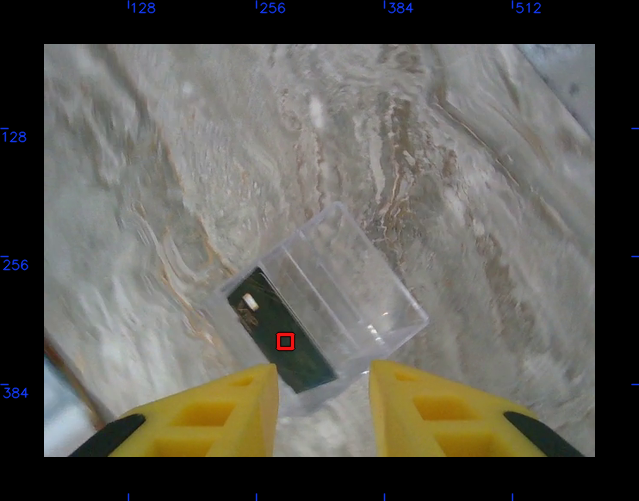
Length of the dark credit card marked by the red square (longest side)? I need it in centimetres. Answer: 8.7 cm
